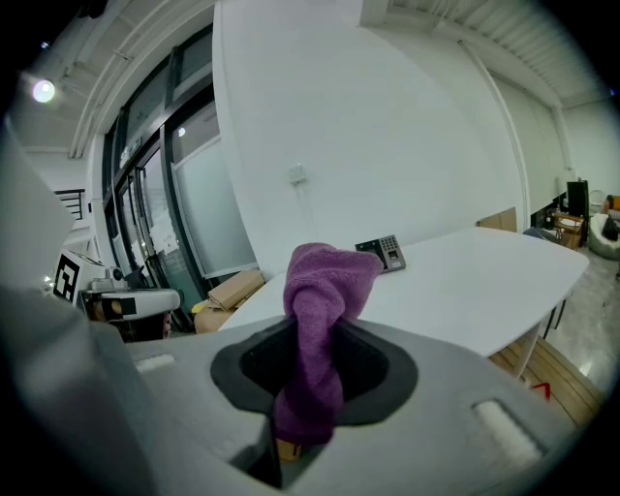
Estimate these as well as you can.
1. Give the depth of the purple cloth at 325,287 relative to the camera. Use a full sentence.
The depth of the purple cloth at 325,287 is 0.099 meters.
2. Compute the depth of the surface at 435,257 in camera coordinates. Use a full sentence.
Looking through the camera, the surface at 435,257 is about 0.447 meters away.
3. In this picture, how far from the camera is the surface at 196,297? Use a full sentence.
The depth of the surface at 196,297 is 1.379 meters.
